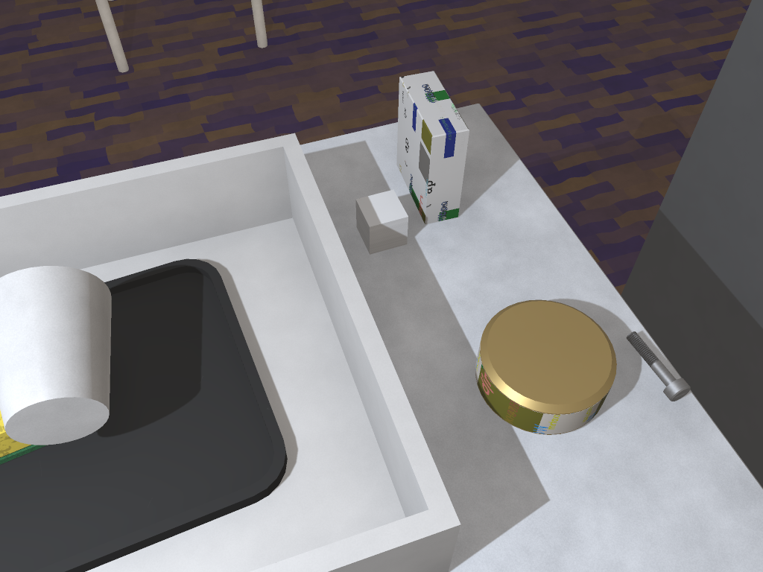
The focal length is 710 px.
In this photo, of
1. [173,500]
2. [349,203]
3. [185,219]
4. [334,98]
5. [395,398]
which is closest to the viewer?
[395,398]

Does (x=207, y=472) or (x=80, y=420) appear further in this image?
(x=207, y=472)

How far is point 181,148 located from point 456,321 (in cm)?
136.4

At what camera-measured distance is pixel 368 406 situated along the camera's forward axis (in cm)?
43.2

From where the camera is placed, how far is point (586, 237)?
152.7 cm

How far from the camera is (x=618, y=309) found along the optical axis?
1.653ft

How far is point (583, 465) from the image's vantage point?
0.430 metres

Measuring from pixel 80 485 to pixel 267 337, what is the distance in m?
0.146

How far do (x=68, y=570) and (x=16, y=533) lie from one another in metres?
0.044

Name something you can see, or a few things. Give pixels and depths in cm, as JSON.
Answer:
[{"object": "block", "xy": [381, 221], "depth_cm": 51.4}, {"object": "box", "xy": [431, 146], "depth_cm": 49.2}]

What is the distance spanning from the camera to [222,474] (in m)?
0.418

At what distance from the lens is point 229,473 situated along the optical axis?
419 millimetres

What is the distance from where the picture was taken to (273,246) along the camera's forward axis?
53.5 centimetres

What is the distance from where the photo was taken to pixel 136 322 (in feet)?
1.596

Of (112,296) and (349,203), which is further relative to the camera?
(349,203)

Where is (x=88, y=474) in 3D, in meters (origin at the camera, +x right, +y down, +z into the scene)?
(-0.173, 0.112, 0.418)

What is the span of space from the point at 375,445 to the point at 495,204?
0.764 feet

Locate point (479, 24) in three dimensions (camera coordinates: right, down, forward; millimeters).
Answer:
(284, -760, 2048)
